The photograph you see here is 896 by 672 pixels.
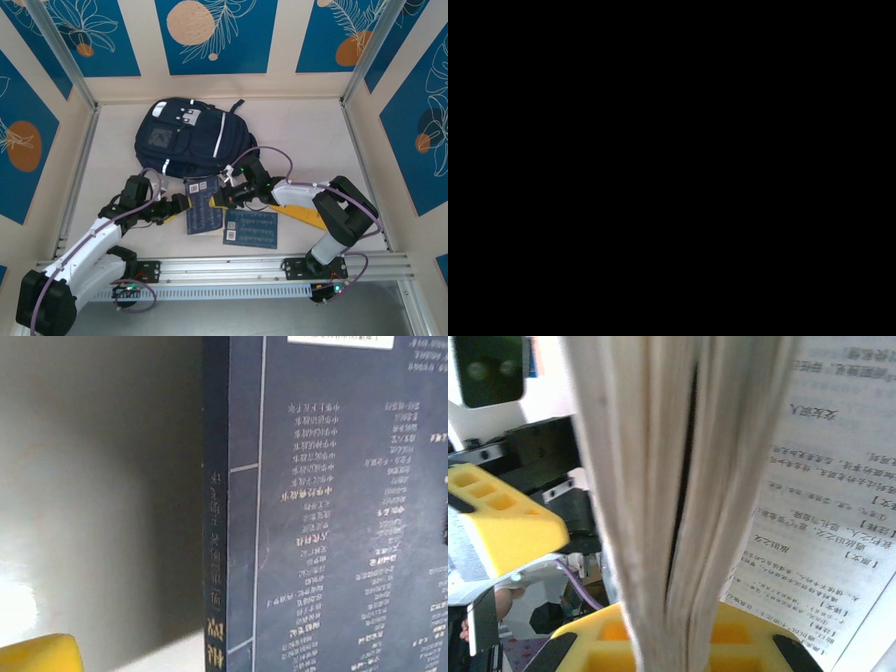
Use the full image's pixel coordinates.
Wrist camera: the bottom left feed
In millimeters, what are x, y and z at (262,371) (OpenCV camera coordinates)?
(8, -28, 91)

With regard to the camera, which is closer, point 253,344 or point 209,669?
point 253,344

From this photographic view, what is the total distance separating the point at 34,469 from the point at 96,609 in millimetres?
57

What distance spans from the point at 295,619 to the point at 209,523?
0.128 ft

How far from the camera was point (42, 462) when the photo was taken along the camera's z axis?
0.143m

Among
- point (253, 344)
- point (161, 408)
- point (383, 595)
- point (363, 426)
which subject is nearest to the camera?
point (253, 344)

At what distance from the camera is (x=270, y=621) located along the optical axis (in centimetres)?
11.6

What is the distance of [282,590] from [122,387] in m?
0.093

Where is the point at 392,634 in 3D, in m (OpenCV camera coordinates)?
(0.058, 0.045, 0.143)

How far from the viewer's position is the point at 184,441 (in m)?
0.179

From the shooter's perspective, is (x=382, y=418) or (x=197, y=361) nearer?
(x=382, y=418)

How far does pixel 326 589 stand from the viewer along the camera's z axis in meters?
0.121

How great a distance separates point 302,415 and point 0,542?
100 millimetres

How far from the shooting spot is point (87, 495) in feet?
0.509

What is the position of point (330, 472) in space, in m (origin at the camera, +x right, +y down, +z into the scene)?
(0.028, -0.008, 0.108)

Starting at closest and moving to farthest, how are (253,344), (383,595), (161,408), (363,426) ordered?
(253,344) → (363,426) → (383,595) → (161,408)

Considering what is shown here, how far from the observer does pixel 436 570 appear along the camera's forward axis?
0.140m

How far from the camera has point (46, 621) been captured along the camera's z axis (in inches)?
6.01

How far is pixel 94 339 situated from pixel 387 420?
100 mm

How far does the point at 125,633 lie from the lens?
17.5 cm

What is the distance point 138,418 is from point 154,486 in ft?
0.089

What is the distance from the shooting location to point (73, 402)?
146mm

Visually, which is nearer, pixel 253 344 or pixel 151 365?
pixel 253 344
